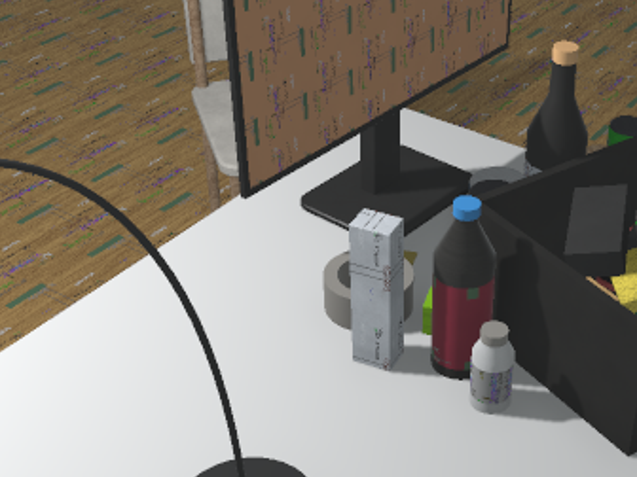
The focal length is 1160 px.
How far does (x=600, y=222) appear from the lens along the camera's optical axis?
4.257ft

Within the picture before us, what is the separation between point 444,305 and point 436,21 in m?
0.481

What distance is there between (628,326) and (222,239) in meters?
0.627

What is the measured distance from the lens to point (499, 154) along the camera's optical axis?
174.8cm

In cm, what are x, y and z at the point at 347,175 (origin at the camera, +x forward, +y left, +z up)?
(169.0, -4.2, 9.1)

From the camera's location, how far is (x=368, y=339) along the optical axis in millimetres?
1334

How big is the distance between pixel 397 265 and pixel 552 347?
0.642 feet

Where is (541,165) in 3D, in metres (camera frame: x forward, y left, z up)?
(1.414, -0.272, 0.091)

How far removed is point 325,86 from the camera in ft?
4.778

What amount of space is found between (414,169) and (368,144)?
11.9cm

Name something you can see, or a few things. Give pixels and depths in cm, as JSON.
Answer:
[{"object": "bottle", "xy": [461, 290], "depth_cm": 125.5}, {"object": "box", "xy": [600, 231], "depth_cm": 128.5}]

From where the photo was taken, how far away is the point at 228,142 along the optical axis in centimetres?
268.3

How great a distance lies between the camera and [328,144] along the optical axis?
1506 millimetres

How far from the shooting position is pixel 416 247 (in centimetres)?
155.3

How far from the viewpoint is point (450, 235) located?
1.246 metres
